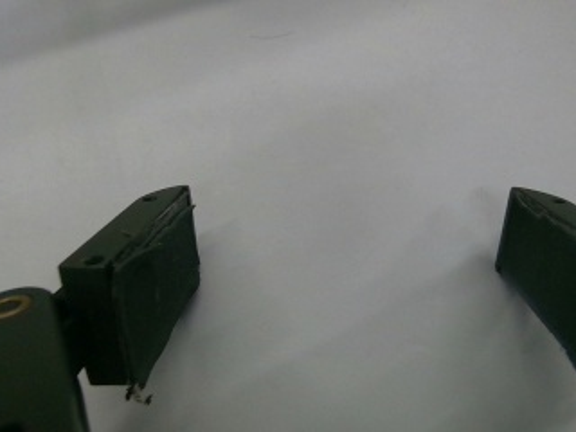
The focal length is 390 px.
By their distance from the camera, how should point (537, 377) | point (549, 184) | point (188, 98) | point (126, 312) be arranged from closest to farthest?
point (126, 312), point (537, 377), point (549, 184), point (188, 98)

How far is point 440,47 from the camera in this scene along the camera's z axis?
139 millimetres

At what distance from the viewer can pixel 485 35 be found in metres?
0.141

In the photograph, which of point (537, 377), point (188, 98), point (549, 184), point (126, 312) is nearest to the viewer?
point (126, 312)

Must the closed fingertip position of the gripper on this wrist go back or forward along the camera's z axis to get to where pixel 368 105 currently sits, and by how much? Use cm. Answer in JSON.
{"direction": "forward", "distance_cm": 1.9}

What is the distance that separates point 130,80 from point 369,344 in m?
0.117

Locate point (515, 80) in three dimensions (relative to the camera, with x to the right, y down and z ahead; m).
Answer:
(0.080, -0.048, 0.130)

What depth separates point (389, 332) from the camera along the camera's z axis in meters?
0.096

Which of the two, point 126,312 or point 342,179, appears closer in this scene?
point 126,312

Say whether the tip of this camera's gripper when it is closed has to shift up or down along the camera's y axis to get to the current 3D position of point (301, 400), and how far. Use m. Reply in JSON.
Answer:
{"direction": "down", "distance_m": 0.041}

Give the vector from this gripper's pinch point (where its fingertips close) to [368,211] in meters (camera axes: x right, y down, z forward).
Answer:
(0.003, -0.003, 0.001)

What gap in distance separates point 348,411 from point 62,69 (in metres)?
0.145

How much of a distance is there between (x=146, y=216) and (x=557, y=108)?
13.2cm

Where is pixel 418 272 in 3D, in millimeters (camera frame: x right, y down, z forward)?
(35, 15, 102)

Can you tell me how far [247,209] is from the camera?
0.376 feet

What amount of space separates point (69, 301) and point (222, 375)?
1.71 inches

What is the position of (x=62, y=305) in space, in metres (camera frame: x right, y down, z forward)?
(-0.037, 0.015, 0.068)

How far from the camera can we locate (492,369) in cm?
9.0

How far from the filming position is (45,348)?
0.056m

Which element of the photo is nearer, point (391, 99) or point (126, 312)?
point (126, 312)

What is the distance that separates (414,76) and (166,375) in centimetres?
12.0

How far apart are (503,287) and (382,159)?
1.98 inches

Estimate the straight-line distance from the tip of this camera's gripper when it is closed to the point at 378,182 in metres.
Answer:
0.015

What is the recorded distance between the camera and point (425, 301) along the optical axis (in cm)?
9.9

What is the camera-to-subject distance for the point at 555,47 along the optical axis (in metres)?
0.136

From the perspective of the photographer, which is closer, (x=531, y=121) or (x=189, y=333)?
(x=189, y=333)

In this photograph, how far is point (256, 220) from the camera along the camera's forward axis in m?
0.113
